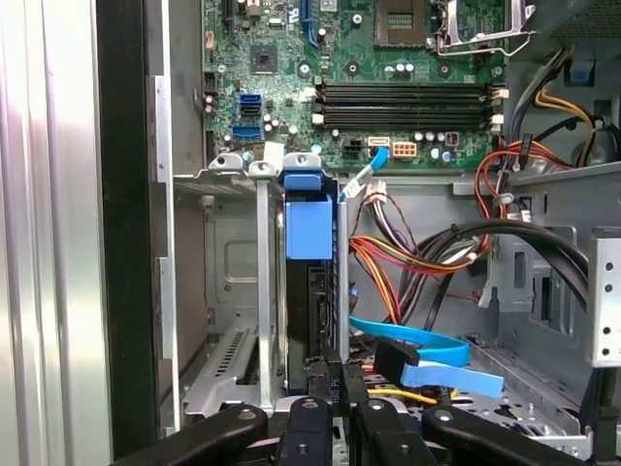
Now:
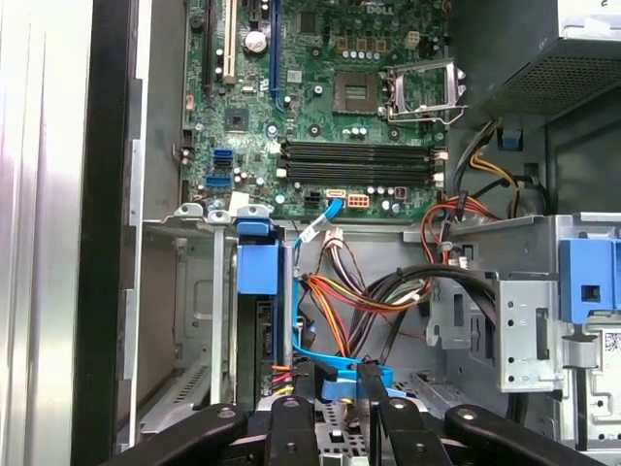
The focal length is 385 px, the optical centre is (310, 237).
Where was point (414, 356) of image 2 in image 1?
[461, 318]
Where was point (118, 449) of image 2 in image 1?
[163, 431]
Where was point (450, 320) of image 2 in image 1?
[510, 281]
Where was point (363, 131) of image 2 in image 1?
[409, 68]
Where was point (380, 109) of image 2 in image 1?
[429, 40]
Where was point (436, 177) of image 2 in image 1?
[494, 119]
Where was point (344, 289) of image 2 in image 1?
[394, 249]
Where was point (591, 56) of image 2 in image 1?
out of view
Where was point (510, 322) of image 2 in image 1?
[608, 287]
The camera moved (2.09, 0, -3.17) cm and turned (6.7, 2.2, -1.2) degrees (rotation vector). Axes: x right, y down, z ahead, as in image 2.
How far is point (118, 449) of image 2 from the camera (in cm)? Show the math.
Same point in image 1: (163, 431)
Lens distortion: small
Without the rotation = (163, 431) rotated by (-6.7, -2.2, 1.2) degrees = (130, 492)
Parallax in y = 492 - 449 = 43 px
Pixels from centre = 492 - 237 = 255 px
Depth = (focal length × move down - pixels from centre × move ahead) / parallax = (385 × 0 - 255 × (-3.17)) / 43 = (0 - (-808.35)) / 43 = 808.35 / 43 = 18.8 cm
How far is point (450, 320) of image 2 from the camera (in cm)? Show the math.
Same point in image 1: (510, 281)
Lens distortion: small
Without the rotation = (510, 281) rotated by (-6.7, -2.2, 1.2) degrees = (494, 330)
Parallax in x = 494 - 450 = 44 px
Pixels from centre = 494 - 310 = 184 px
Depth = (focal length × move right - pixels from centre × move ahead) / parallax = (385 × 2.09 - 184 × (-3.17)) / 44 = (804.65 - (-583.28)) / 44 = 1387.93 / 44 = 31.5 cm
